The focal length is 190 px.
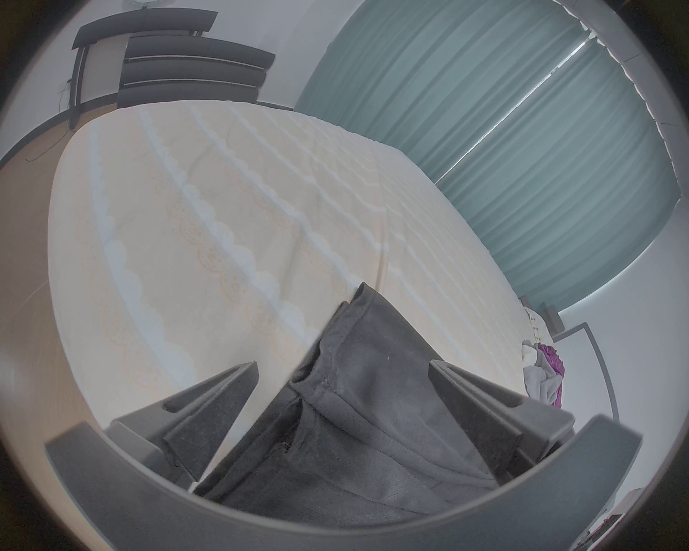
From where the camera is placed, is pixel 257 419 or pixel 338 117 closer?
pixel 257 419

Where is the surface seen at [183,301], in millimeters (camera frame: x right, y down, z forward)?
(-101, 16, 93)

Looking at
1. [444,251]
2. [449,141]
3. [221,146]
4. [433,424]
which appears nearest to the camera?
[433,424]

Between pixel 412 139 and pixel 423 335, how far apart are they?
1.61 meters

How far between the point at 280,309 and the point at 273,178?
167 millimetres

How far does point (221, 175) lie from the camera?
0.16m

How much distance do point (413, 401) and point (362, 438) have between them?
0.07m

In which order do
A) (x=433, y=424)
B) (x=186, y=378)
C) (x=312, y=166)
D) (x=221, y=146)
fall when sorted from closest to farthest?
(x=186, y=378) → (x=433, y=424) → (x=221, y=146) → (x=312, y=166)

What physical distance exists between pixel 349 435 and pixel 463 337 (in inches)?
10.12

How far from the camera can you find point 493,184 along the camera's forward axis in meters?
1.08

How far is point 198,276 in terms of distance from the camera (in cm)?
10.6

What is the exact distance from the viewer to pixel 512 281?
4.382 ft

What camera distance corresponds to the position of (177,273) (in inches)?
3.84

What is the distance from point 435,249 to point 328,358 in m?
0.34

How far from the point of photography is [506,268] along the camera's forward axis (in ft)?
4.32

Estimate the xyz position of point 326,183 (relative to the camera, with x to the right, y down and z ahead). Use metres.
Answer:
(-0.026, -0.138, 0.263)

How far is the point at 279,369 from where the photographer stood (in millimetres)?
109

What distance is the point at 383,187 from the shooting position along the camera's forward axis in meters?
0.39

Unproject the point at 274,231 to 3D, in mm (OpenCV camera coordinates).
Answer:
(-64, -40, 161)

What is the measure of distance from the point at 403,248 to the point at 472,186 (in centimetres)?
142.5

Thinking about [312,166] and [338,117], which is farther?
[338,117]

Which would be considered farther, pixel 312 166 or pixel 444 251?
pixel 444 251
